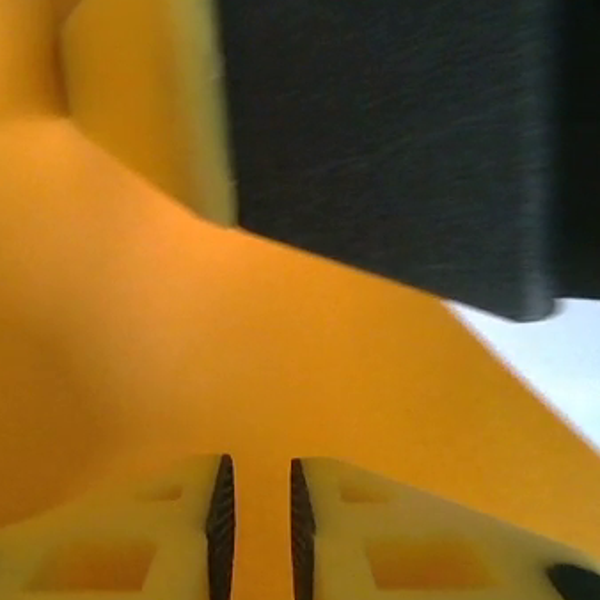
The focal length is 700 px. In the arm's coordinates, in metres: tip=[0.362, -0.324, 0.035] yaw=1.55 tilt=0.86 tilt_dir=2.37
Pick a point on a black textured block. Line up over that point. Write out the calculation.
Black textured block: at (398, 34)
Where the gripper would land: (167, 460)
Offset right in the image ≈ -0.011 m (measured parallel to the ground, though from here the point appears right of the landing spot)
Offset up in the image ≈ 0.049 m
Image right, in the arm's axes = (cos(yaw), sin(yaw)) = (cos(1.55), sin(1.55)) = (0.021, 1.000)
Image up, in the arm's axes = (-sin(yaw), cos(yaw)) = (-1.000, 0.021)
Move = offset right × image right + offset up × image up = -0.011 × (0.021, 1.000) + 0.049 × (-1.000, 0.021) = (-0.049, -0.010) m
New position = tip + move = (0.362, -0.324) + (-0.049, -0.010) = (0.313, -0.334) m
Length of the move = √((-0.049)² + (-0.010)²) = 0.050 m
Lined up before moving (within 0.02 m)? 0.050 ≥ 0.02, so no
